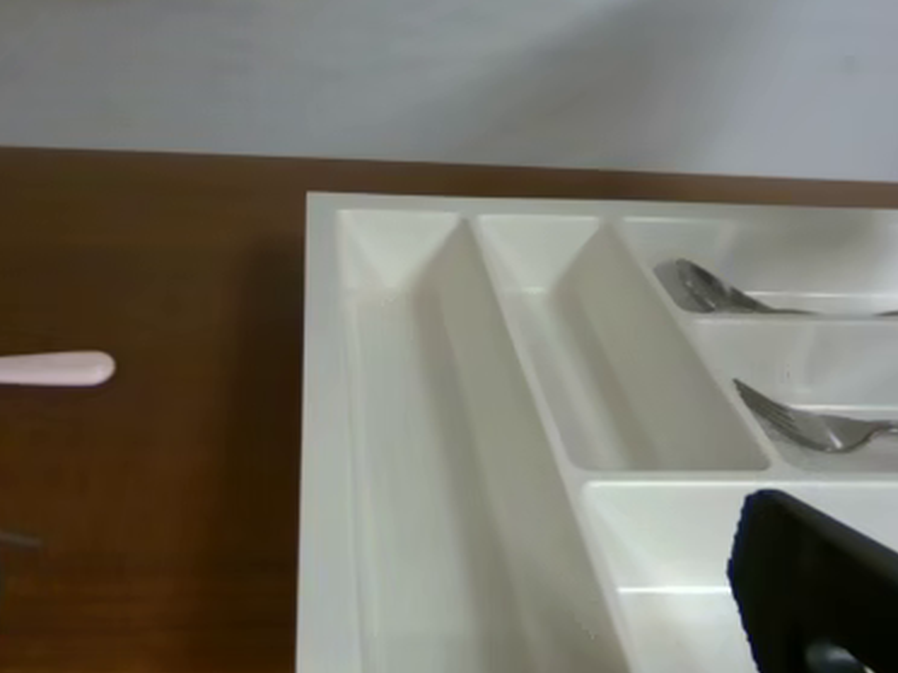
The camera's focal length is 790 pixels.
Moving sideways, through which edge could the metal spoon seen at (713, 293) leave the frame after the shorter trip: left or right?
right

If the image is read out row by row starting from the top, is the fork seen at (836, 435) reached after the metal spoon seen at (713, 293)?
yes

